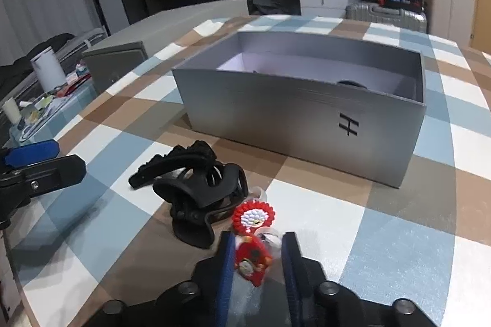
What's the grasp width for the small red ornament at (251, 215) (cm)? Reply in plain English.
I'd estimate 2.2 cm.
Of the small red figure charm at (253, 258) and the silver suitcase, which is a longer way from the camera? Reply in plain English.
The silver suitcase sits farther back.
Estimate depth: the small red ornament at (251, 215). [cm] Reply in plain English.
Estimated at 13.1 cm.
